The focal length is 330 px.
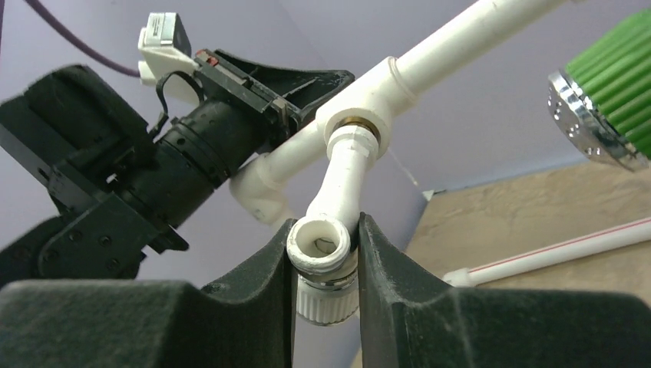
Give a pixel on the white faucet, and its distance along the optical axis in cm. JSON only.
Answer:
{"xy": [343, 172], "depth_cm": 15.5}

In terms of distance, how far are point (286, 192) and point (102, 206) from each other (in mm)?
448

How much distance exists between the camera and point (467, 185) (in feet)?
2.484

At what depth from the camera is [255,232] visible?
57.3 cm

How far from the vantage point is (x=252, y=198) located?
0.900 feet

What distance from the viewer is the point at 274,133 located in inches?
9.90

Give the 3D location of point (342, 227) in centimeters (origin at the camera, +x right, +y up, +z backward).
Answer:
(0.4, -1.4, -12.4)

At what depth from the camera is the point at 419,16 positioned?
559mm

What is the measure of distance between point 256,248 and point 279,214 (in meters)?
0.305

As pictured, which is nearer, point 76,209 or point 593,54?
point 593,54

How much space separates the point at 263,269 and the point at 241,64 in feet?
0.763

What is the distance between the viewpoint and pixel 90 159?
0.200 meters

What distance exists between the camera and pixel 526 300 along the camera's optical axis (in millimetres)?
34

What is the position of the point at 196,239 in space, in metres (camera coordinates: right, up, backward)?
(-0.209, -0.077, -0.515)

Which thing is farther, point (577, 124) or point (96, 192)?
point (96, 192)

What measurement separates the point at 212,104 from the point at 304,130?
0.074m

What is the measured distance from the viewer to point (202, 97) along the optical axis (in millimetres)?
277

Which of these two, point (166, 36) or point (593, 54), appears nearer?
point (593, 54)
